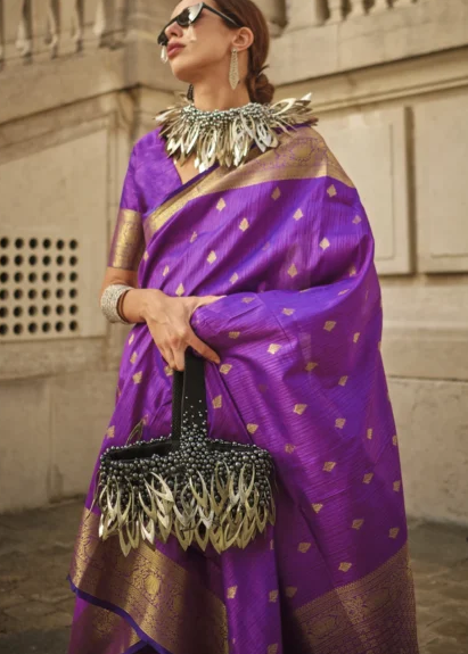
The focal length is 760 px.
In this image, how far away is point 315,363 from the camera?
2029mm

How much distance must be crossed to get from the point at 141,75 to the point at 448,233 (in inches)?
89.5

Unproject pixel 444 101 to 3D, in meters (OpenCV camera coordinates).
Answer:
(1.24, -1.32, 4.44)

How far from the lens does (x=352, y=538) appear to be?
2.07 meters

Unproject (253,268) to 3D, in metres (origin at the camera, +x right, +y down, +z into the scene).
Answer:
(0.05, -0.16, 2.06)

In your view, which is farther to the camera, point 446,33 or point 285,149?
point 446,33

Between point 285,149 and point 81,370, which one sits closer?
point 285,149

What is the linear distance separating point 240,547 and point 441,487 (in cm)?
282

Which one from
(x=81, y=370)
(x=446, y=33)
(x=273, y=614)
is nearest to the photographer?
(x=273, y=614)

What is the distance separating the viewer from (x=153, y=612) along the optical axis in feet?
6.70

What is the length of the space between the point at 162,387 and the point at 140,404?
0.10 meters

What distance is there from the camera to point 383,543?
7.08 feet

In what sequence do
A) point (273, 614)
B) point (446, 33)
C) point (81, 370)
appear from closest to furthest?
point (273, 614) → point (446, 33) → point (81, 370)

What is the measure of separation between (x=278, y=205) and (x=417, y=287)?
8.65 ft

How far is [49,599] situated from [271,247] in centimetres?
211

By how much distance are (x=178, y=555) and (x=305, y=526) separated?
0.35 m

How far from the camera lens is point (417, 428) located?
4.49 meters

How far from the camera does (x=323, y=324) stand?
2013 millimetres

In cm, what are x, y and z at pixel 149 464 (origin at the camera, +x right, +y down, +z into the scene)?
(-20, 33, 182)

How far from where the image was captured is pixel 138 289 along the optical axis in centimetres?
216

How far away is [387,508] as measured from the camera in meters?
2.16

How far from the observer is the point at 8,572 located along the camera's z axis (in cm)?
370

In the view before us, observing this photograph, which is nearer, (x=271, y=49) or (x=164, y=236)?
(x=164, y=236)
